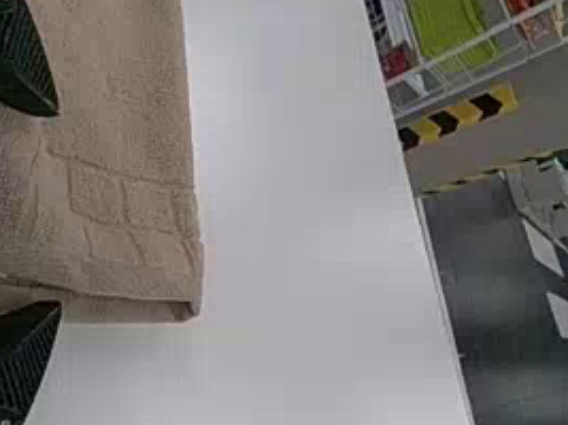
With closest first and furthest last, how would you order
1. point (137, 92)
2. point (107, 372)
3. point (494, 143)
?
point (107, 372), point (137, 92), point (494, 143)

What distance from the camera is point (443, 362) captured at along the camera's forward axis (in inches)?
20.56

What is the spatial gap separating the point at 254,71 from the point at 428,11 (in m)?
1.477

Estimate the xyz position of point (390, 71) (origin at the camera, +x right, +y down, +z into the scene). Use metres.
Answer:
(0.394, -0.534, 1.783)

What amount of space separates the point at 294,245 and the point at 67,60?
0.216 metres

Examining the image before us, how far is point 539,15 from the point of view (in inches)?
59.71

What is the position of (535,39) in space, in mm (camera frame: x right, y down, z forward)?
(831, -581, 1627)

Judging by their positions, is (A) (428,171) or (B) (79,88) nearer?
(B) (79,88)

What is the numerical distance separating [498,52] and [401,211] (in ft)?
4.467

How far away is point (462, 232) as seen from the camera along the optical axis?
12.857 feet

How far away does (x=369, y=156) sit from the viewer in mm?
546

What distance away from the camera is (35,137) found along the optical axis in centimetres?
19.5

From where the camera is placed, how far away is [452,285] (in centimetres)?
331.1

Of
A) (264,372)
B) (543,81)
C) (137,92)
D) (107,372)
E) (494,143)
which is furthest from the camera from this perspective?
(494,143)

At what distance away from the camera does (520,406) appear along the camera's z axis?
366.4 centimetres

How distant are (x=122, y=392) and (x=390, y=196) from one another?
407mm

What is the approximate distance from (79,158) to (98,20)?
88 mm

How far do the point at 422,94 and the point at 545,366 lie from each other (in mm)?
3754

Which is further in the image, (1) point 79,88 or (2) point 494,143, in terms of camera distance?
(2) point 494,143

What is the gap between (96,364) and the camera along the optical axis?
0.210 meters

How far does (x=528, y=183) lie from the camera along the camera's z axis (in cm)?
678.4

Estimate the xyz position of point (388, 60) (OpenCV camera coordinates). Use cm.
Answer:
(38.9, -57.8, 179.5)
